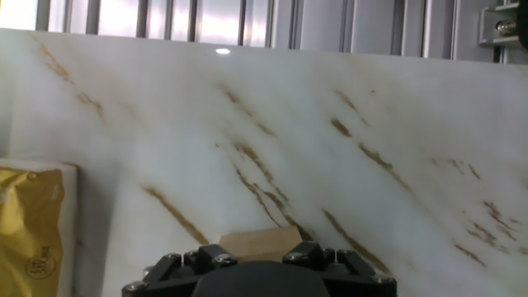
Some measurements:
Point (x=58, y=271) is 22 mm above the table.
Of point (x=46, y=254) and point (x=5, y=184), point (x=5, y=184) is higher.
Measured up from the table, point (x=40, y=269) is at 30 mm.
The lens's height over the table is 288 mm.
